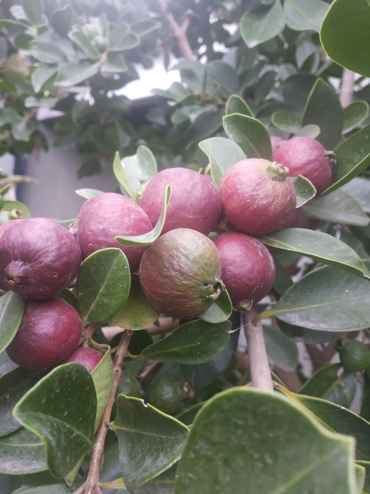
From this photo, how wide is the glossy green leaf @ (61, 415)? Roughly is fine.

3 cm

The curved leaf @ (102, 284): how wide? Roughly is fine.

2 cm

How wide does the purple fruit @ (112, 225) measure? Roughly is fine.

3 cm

Okay, the glossy green leaf @ (61, 415) versus the green unripe fruit @ (165, 393): which one's closer to the camera?

the glossy green leaf

check: width of the green unripe fruit @ (165, 393) < 5 cm? (Y/N)

Y

Can you tell how far the curved leaf @ (102, 284) is from the camera? Roughly is fine.

17 cm

